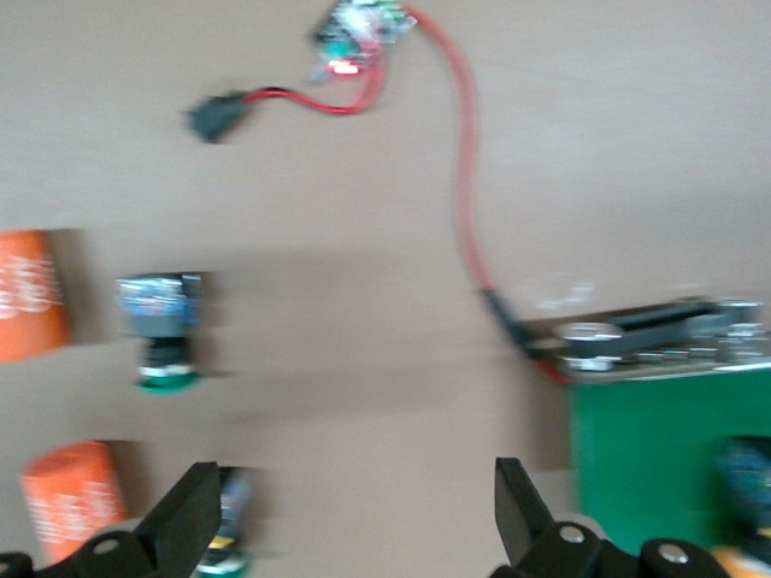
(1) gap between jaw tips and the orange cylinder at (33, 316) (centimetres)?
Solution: Approximately 25.7 centimetres.
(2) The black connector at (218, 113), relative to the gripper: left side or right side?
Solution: left
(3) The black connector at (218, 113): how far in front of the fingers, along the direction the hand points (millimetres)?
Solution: Around 134 millimetres to go.
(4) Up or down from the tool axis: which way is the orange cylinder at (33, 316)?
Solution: It's up.
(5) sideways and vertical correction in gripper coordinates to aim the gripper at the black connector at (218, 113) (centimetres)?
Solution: Move 9.4 centimetres to the left and 16.2 centimetres up.
